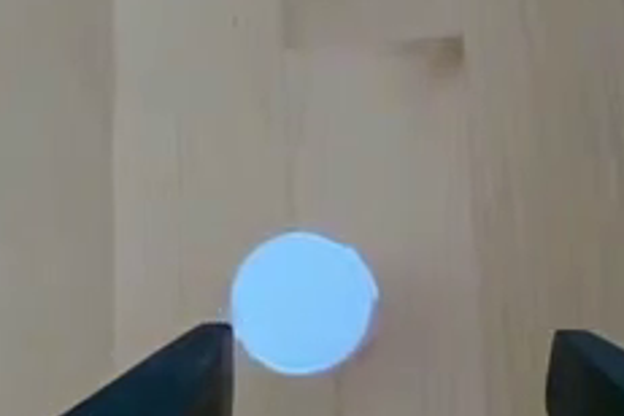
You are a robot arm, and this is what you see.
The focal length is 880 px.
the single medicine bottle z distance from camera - 16.2 centimetres
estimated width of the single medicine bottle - 2.7 centimetres
